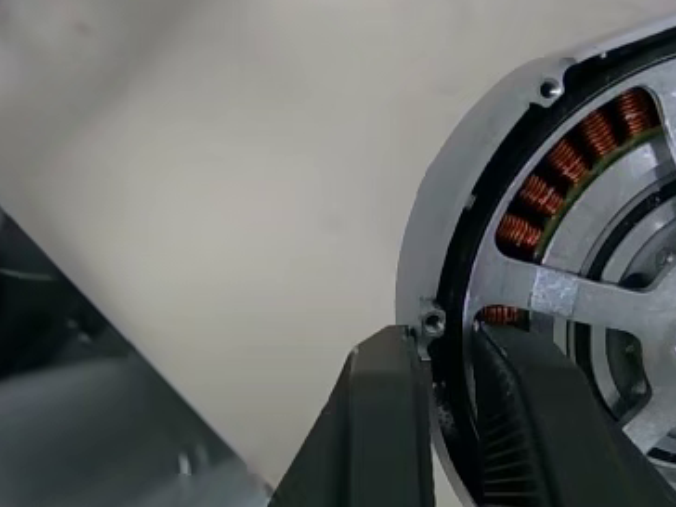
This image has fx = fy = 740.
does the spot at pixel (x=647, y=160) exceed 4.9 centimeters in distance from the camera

Yes.

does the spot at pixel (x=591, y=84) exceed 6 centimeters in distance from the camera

Yes.

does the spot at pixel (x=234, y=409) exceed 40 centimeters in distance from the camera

No.

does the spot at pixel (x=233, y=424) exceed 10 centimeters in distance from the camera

Yes.

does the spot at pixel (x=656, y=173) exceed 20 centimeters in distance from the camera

No.

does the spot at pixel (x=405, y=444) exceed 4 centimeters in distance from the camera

Yes.

